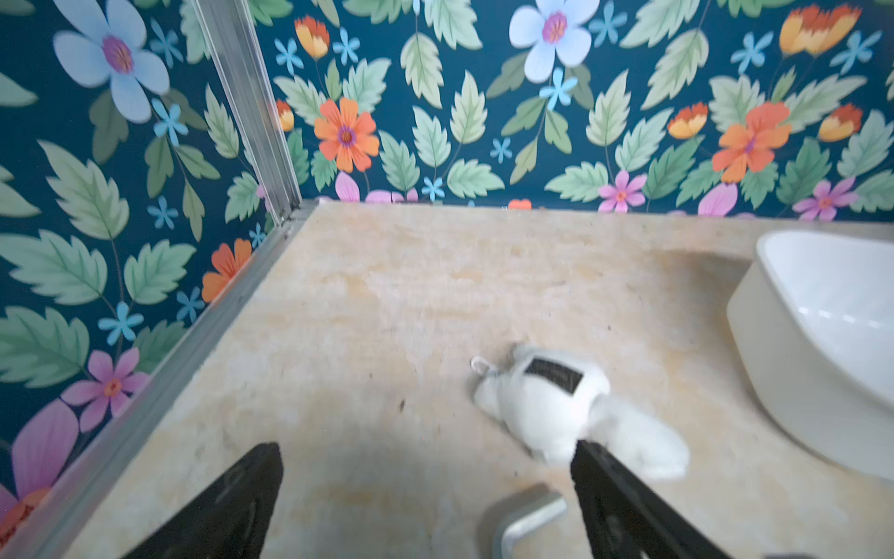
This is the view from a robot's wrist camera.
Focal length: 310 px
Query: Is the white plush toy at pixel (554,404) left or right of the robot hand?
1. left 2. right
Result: 2. right
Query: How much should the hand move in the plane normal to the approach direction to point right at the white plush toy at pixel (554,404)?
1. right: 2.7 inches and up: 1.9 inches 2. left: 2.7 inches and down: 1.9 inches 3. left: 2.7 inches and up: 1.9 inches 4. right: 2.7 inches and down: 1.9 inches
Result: 4. right: 2.7 inches and down: 1.9 inches
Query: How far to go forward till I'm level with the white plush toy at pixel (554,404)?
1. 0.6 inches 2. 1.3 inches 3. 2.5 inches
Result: 3. 2.5 inches
